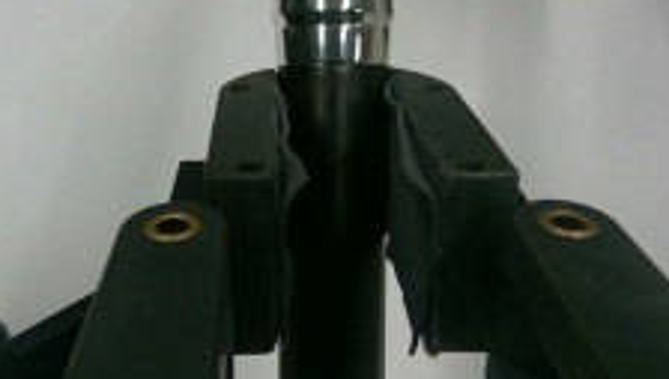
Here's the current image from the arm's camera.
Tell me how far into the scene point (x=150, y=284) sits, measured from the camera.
That's 0.065 m.
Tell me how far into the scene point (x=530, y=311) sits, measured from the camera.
That's 0.070 m.
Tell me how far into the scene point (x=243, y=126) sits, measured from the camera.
That's 0.089 m.
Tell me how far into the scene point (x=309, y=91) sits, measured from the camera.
That's 0.093 m.
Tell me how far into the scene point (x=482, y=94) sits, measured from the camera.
That's 0.266 m.
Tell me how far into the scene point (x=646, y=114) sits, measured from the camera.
That's 0.267 m.
